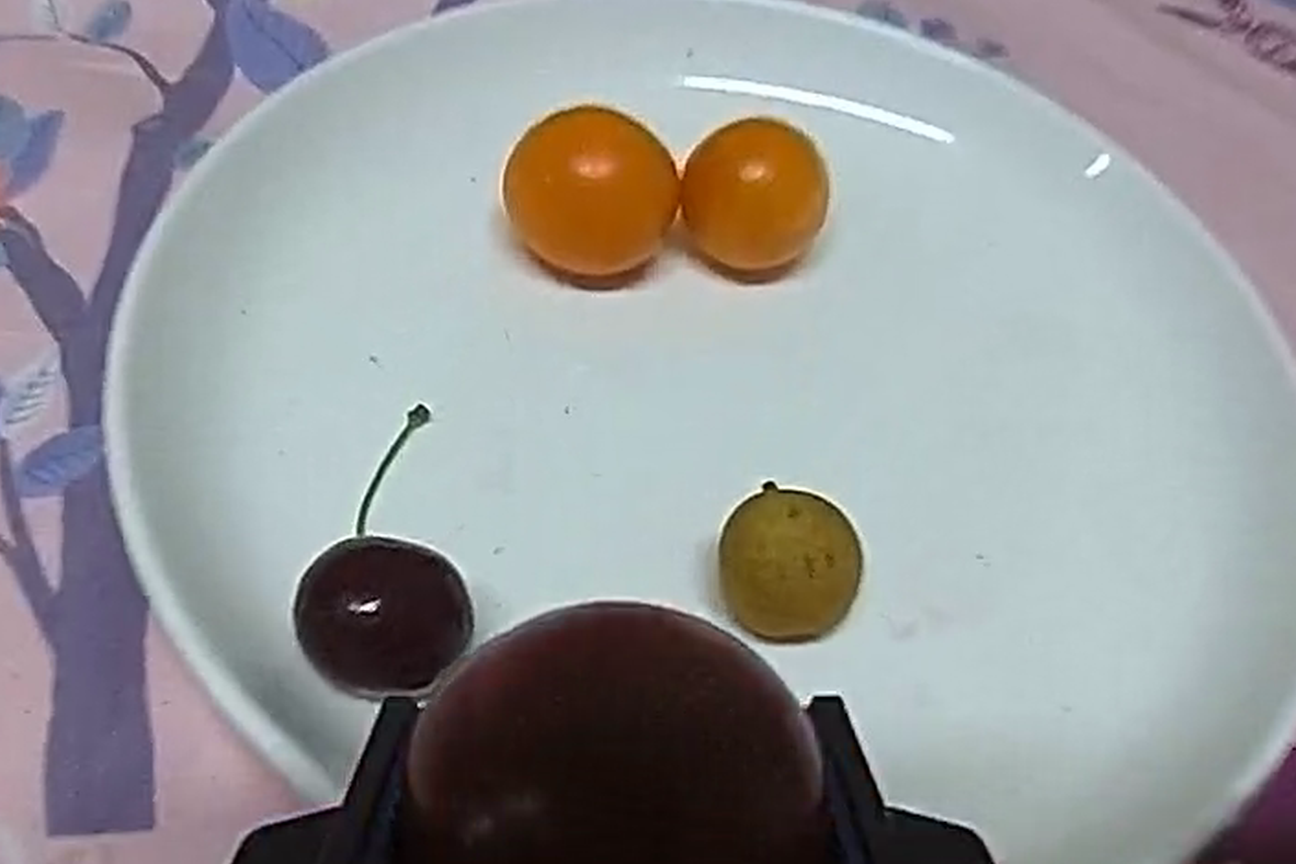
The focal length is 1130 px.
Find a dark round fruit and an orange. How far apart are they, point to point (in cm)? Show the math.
Dark round fruit: pixel (618, 782), depth ≈ 9.3 cm
Orange: pixel (587, 184), depth ≈ 24.0 cm
Difference in the image plane ≈ 8.6 cm
Depth difference = 24.0 − 9.3 = 14.7 cm
Straight-line distance = √(difference in the image plane² + depth difference²) = √(8.6² + 14.7²) = 17.0 cm
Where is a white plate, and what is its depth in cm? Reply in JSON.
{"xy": [1057, 416], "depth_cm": 25.1}
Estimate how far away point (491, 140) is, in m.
0.278
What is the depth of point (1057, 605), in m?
0.218
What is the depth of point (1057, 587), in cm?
22.1
